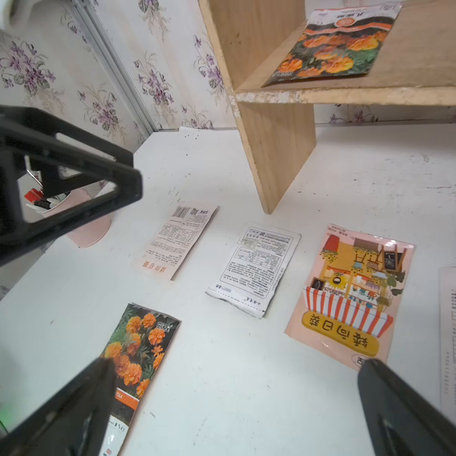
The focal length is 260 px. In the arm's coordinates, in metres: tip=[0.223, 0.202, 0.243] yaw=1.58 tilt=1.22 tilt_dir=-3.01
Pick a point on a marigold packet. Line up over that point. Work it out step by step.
Marigold packet: at (347, 307)
Going straight down, the gripper lands at: (307, 439)
Gap right in the picture ≈ 0.072 m
Gap up in the picture ≈ 0.122 m
Picture right, in the arm's axes = (cos(yaw), sin(yaw)) = (cos(1.58), sin(1.58)) = (-0.009, 1.000)
Picture up, in the arm's axes = (-sin(yaw), cos(yaw)) = (-1.000, -0.009)
Move = gap right × picture right + gap up × picture up = 0.072 × (-0.009, 1.000) + 0.122 × (-1.000, -0.009) = (-0.123, 0.071) m
Goal = tip + move = (0.223, 0.202) + (-0.123, 0.071) = (0.100, 0.273) m
Distance to move = √((-0.123)² + 0.071²) = 0.142 m
Lined up before moving (within 0.02 m)? 0.142 ≥ 0.02, so no
